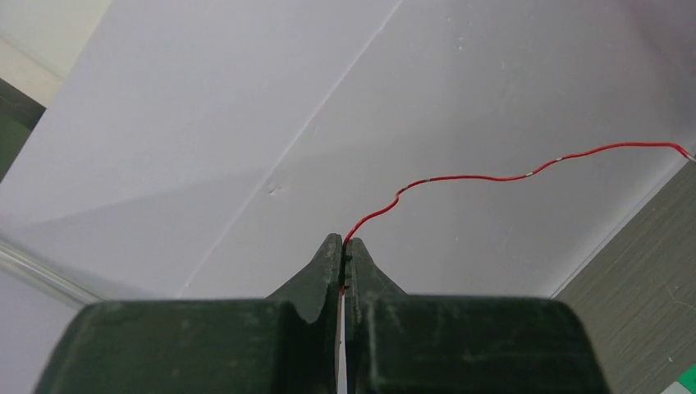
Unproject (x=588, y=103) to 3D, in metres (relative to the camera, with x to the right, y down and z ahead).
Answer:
(0.429, -0.172, 0.627)

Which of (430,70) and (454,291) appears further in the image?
(454,291)

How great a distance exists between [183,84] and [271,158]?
0.18 metres

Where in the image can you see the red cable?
(496, 178)

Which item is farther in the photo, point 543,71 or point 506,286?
point 506,286

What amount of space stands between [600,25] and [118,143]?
839mm

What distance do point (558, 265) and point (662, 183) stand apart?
0.772 feet

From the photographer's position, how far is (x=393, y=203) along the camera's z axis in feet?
2.12

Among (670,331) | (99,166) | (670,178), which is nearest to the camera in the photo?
(670,331)

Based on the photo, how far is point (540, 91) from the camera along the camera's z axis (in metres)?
0.62

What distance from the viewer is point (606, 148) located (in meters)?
0.65

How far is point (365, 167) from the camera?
2.084 ft

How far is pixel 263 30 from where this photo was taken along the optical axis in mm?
570

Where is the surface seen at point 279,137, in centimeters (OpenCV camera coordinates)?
(-11.8, -10.7, 61.3)

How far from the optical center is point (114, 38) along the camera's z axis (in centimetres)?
55.4

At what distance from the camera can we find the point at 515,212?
0.67 meters

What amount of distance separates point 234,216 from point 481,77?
49.7 centimetres

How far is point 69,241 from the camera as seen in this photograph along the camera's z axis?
62.1 centimetres
